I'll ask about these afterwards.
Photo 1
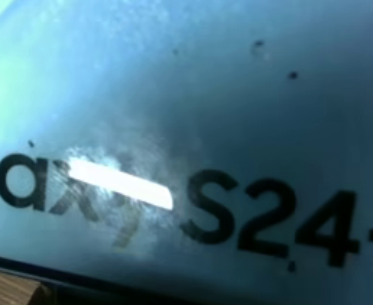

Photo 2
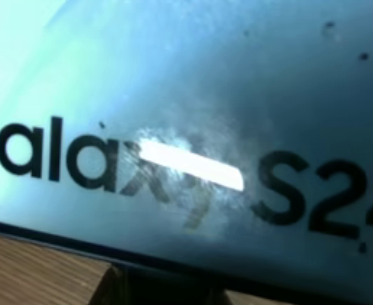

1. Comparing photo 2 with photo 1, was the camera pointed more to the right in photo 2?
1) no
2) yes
1)
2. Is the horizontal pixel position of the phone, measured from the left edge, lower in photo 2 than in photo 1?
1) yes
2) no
2)
